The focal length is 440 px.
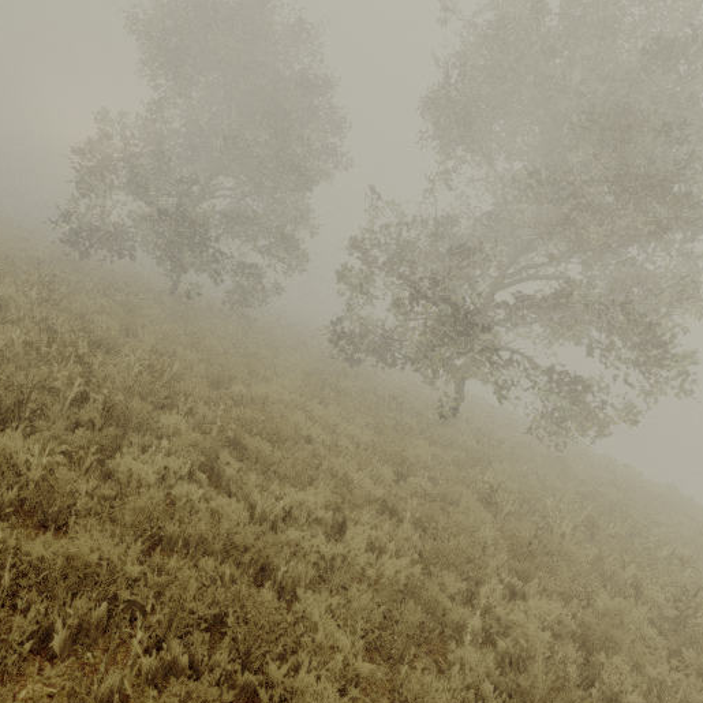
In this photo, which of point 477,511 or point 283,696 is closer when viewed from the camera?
point 283,696

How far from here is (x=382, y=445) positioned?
361 inches

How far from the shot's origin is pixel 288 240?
61.7 ft

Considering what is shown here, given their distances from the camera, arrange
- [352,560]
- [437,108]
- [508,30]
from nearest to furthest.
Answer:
[352,560] < [508,30] < [437,108]

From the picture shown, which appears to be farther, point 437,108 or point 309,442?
point 437,108

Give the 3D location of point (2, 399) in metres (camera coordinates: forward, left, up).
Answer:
(4.94, 4.20, -0.58)

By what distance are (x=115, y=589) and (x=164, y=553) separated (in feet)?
3.25

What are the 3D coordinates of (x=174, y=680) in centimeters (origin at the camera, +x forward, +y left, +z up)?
(263, 110, -202)

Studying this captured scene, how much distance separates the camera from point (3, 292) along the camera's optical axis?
9083mm

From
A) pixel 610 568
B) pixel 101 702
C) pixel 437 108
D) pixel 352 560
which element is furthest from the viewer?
pixel 437 108

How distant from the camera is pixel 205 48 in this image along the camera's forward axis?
57.2 ft

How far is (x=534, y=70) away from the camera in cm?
1376

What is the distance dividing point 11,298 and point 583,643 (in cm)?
1228

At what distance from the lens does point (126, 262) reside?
108ft

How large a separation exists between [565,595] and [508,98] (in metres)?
14.2

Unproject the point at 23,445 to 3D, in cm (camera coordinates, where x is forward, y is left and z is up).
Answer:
(425, 338, -97)

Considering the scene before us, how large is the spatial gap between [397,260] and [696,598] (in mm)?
10387

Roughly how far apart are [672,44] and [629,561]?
34.4ft

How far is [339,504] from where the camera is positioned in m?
6.27

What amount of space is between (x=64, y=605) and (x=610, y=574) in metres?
7.25

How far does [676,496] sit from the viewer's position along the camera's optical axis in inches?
693

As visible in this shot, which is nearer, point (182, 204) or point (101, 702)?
point (101, 702)

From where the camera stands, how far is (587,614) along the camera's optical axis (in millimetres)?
5005
